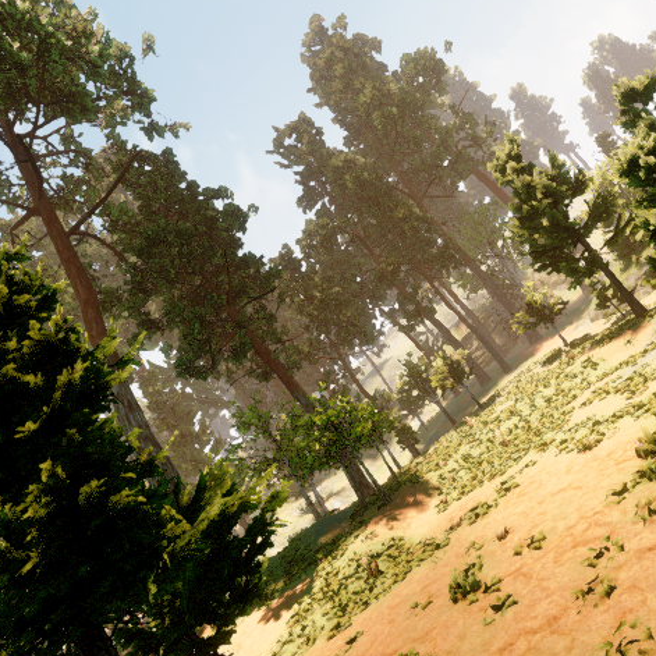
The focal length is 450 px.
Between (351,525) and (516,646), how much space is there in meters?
14.1

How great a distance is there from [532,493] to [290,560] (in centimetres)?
1244

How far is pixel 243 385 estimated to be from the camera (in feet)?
212

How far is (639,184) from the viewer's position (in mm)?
11736

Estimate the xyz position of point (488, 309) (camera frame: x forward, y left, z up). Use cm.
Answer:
(6467, -2399, 280)

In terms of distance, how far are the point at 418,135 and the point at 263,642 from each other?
153ft

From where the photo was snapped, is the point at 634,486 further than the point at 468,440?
No

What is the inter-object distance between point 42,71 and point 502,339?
184ft

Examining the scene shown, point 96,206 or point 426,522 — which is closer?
point 426,522

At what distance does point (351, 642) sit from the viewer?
35.3ft

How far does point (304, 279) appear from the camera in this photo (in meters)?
44.6

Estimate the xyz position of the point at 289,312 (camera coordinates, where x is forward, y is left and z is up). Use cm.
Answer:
(5939, 494, 215)

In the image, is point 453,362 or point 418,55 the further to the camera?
point 418,55

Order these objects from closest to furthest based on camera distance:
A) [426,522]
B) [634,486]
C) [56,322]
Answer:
[56,322], [634,486], [426,522]

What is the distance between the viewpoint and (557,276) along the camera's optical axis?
6525 centimetres

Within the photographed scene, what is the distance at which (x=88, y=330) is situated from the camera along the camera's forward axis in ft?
87.9

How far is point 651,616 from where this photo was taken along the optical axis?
5.38m

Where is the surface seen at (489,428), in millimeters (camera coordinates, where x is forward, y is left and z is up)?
(20635, -7665, -4685)

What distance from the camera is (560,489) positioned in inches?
420

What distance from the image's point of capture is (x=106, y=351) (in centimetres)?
566

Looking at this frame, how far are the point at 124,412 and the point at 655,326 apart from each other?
25591mm

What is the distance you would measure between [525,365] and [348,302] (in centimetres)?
1713

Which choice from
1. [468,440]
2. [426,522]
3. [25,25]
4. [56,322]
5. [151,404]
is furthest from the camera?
[151,404]
